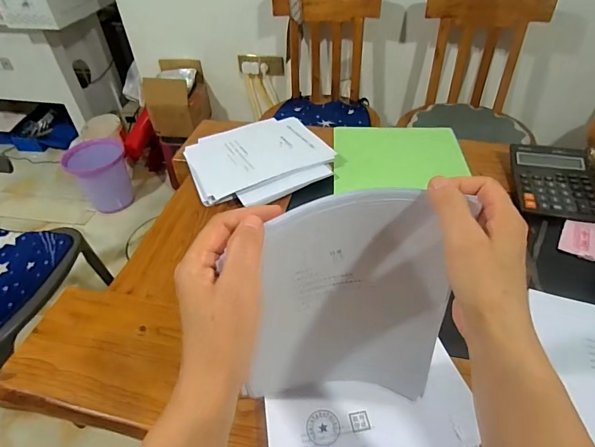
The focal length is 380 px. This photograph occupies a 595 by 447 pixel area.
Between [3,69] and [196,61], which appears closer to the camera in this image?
[196,61]

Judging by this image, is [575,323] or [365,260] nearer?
[365,260]

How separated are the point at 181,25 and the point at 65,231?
1153 mm

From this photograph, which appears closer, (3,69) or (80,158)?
(80,158)

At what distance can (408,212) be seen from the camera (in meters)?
0.30

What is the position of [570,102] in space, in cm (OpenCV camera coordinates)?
(119.1, -52.8, 167.5)

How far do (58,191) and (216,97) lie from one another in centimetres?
105.0

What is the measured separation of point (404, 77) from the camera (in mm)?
1690

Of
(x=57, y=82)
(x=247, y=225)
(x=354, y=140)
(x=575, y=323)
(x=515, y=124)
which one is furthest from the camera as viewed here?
(x=57, y=82)

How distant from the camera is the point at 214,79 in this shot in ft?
6.32

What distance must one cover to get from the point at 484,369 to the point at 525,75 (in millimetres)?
1788

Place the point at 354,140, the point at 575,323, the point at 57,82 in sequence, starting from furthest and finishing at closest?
1. the point at 57,82
2. the point at 354,140
3. the point at 575,323

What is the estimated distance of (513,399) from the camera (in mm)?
239

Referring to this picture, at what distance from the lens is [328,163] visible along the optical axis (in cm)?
88.7

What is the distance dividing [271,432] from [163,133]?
5.225 ft

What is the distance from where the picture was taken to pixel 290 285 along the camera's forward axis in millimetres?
347

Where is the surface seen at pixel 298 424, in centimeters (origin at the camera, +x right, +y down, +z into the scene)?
(0.1, 24.2, 46.3)

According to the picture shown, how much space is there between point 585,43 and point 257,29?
4.422 feet

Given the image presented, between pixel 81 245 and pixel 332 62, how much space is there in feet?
3.81

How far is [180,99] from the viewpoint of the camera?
1.70m

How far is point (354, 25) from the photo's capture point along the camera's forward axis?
1488mm

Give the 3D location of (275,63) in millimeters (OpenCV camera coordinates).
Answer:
(-96, -711, 1706)

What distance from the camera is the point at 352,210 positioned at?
30.3cm
